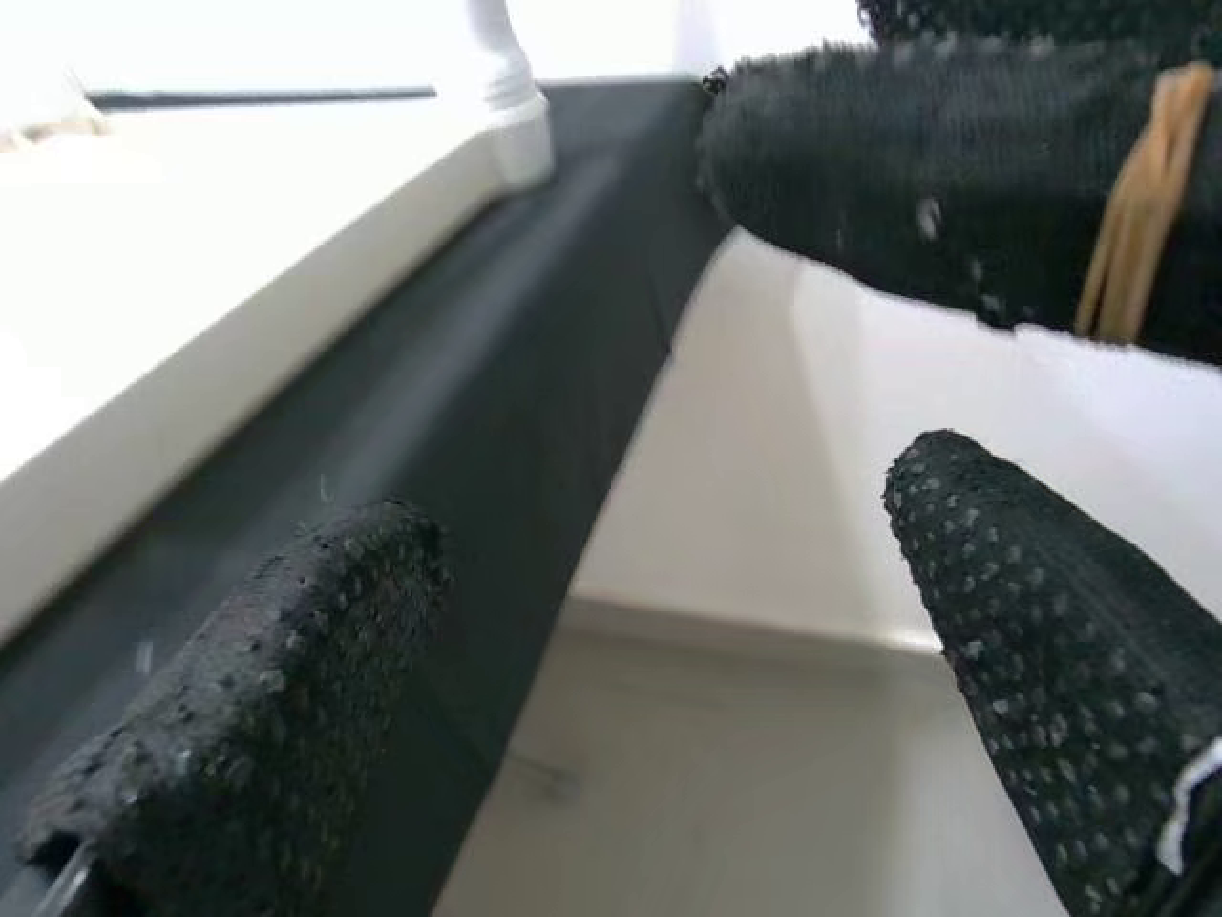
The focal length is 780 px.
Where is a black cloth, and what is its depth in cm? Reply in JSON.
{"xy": [569, 285], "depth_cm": 32.8}
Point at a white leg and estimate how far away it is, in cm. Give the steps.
Location: (485, 77)
Endpoints: (458, 106), (532, 76)
Span in pixels = √((532 - 458)² + (106 - 76)²) = 80 px
True span ≈ 4.0 cm
Depth = focal length · true span / span in pixels = 780 · 4.0 / 80 = 39.0 cm
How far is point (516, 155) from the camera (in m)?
0.39
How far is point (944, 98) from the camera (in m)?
0.08
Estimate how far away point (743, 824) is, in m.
0.84
